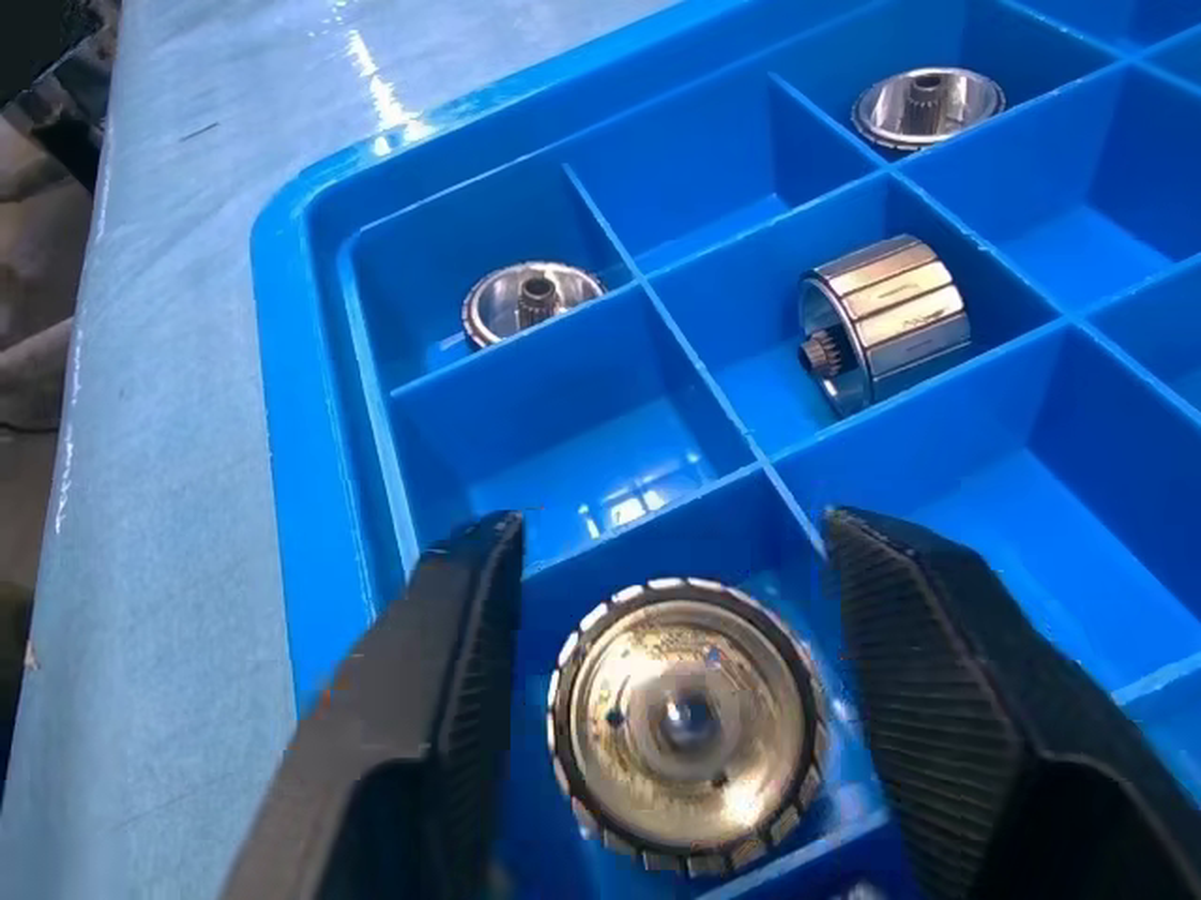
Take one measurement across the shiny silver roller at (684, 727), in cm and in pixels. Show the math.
Real size ≈ 3.9 cm
Opposite edges: (548, 727), (824, 727)
Apparent size = 824 − 548 = 276 px
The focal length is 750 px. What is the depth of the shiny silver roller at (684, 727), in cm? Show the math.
Depth = focal length × real size ÷ apparent size = 750 × 3.9 ÷ 276 = 10.6 cm
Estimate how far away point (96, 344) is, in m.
0.253
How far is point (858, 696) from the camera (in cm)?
9.0
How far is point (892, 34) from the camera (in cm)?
18.1
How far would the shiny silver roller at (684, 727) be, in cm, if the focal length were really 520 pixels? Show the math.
Depth = focal length × real size ÷ apparent size = 520 × 3.9 ÷ 276 = 7.3 cm
